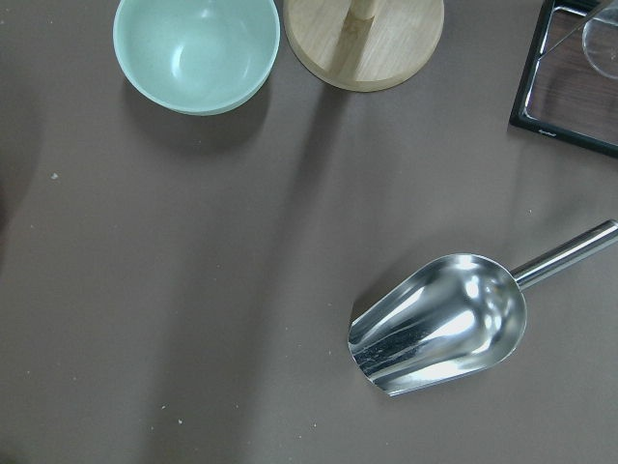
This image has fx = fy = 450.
How far is pixel column 392, row 39 from where the picture was taken?
Answer:
Around 41.1 cm.
What's the camera depth reading for pixel column 243, row 448?
Answer:
That's 38.9 cm.
Could you estimate how far pixel column 580, row 295 is from the camera?
Answer:
It's roughly 40.5 cm from the lens.
